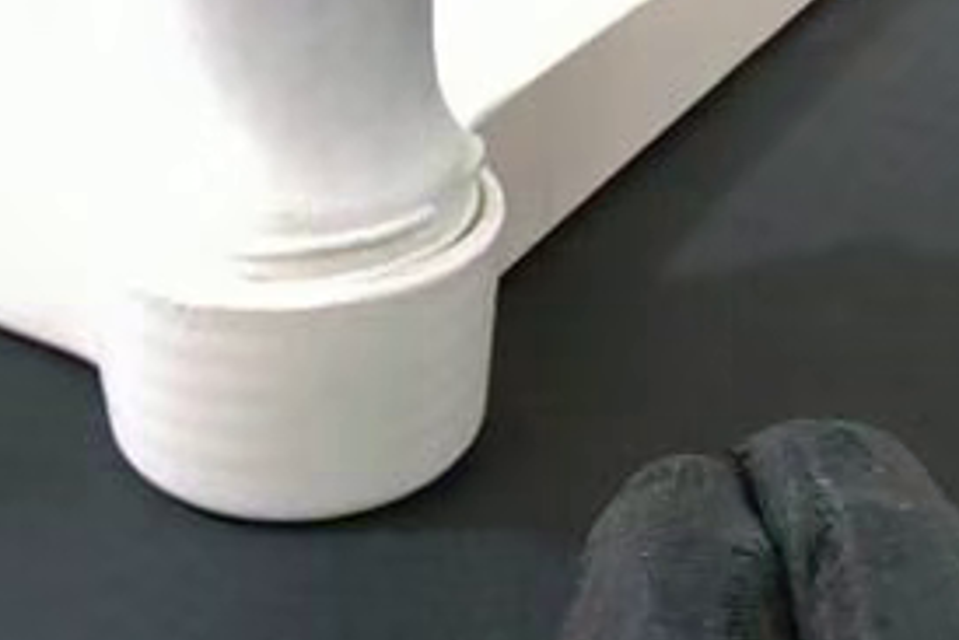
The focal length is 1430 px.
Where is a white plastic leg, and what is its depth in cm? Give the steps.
Location: (292, 358)
Opposite edges: (160, 179), (501, 210)
Span in the image = sqrt((501 - 160)**2 + (210 - 179)**2) = 342 px
Actual span ~ 4.6 cm
Depth = focal length * actual span / span in the image = 1430 * 4.6 / 342 = 19.2 cm
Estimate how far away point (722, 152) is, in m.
0.333
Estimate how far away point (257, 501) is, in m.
0.206
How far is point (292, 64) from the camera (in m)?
0.176
